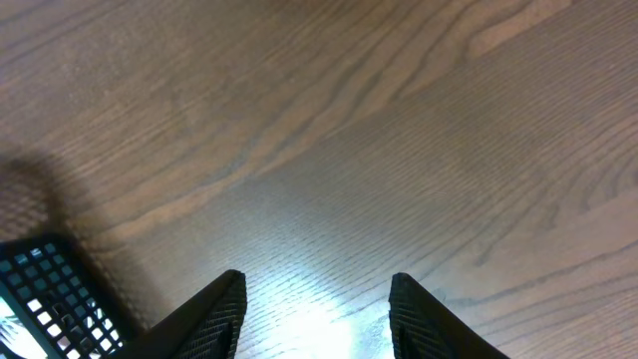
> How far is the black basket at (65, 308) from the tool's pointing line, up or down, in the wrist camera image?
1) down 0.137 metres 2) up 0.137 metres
1
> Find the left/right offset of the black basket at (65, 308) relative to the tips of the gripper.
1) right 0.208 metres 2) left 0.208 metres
2
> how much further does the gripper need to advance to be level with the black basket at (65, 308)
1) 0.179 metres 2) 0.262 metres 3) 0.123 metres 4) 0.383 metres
3
